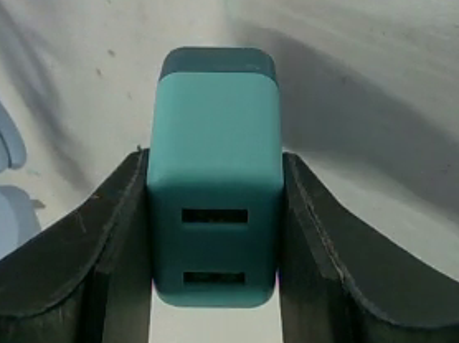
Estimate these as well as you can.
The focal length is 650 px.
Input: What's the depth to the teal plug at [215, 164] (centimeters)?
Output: 12.3cm.
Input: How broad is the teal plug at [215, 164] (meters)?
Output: 0.025m.
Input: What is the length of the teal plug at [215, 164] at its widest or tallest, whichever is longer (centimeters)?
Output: 5.5cm.
